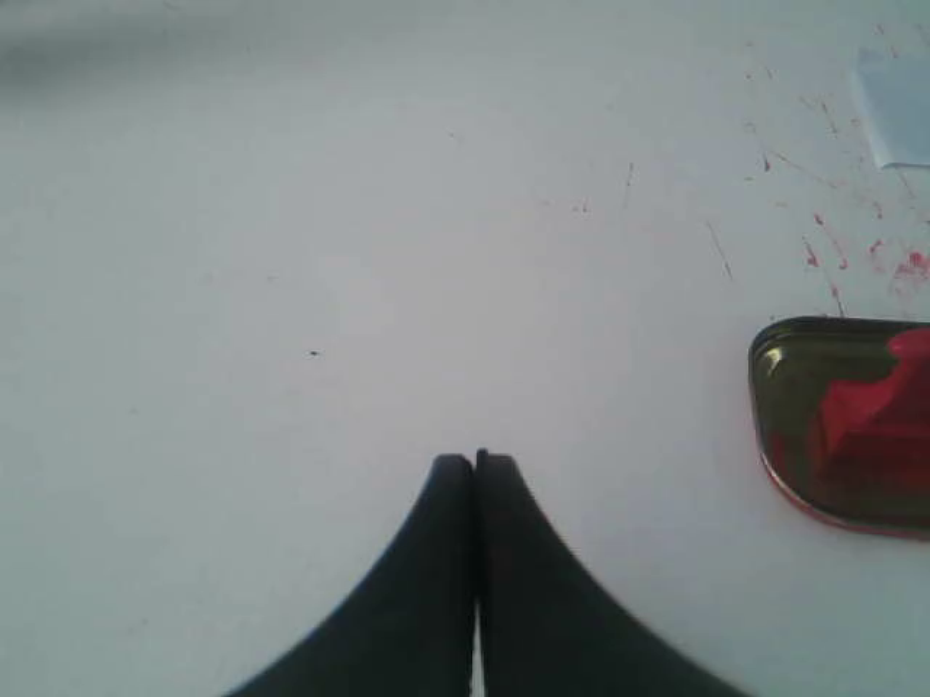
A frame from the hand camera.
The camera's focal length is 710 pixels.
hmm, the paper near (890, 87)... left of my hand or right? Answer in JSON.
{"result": "right"}
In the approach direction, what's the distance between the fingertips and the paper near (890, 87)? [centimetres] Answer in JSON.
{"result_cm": 29.9}
